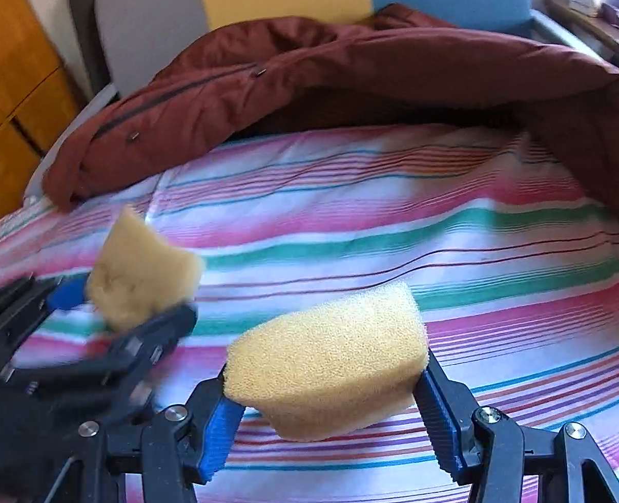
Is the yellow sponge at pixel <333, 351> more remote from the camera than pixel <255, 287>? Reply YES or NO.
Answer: NO
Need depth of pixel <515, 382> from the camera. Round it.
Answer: 5 inches
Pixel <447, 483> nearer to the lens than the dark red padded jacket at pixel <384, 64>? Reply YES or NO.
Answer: YES
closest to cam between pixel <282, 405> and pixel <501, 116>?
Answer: pixel <282, 405>
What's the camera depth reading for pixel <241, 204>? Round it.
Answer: 9 inches
